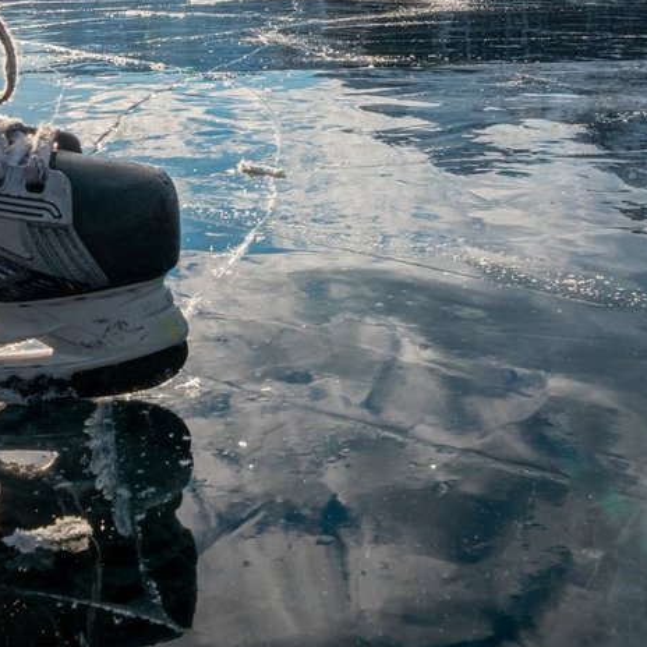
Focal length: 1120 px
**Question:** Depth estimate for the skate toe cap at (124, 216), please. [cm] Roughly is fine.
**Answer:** 56 cm.

